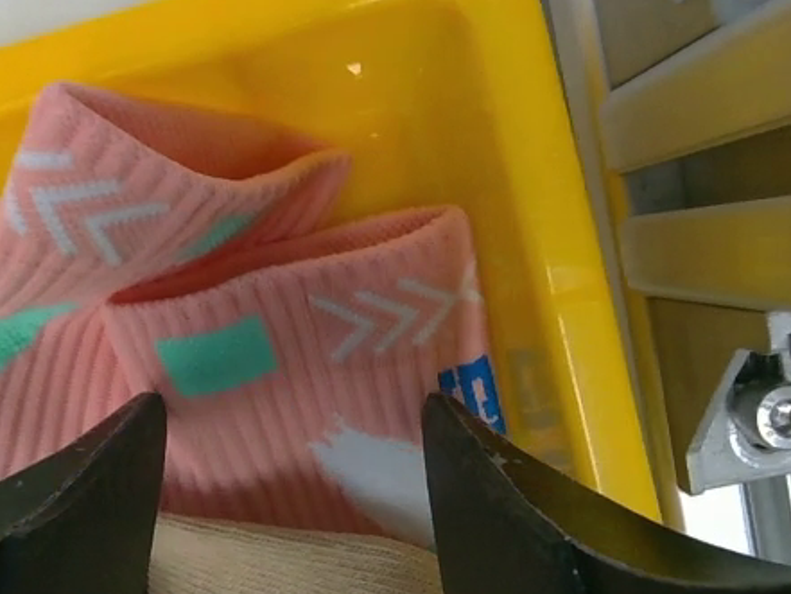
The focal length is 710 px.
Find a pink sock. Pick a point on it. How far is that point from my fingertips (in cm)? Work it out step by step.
Where the fingertips would meet: at (294, 406), depth ~ 14.9 cm
Pink sock: at (295, 358), depth ~ 14.2 cm
Forward = object depth - fingertip depth = 14.2 - 14.9 = -0.7 cm
Right of the fingertips ~ 0.0 cm
Down from the fingertips ~ -1.1 cm
Total distance = sqrt(forward**2 + right**2 + down**2) = sqrt((-0.7)**2 + 0.0**2 + (-1.1)**2) = 1.3 cm
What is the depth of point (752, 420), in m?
0.127
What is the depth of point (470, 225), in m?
0.142
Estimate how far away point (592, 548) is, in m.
0.070
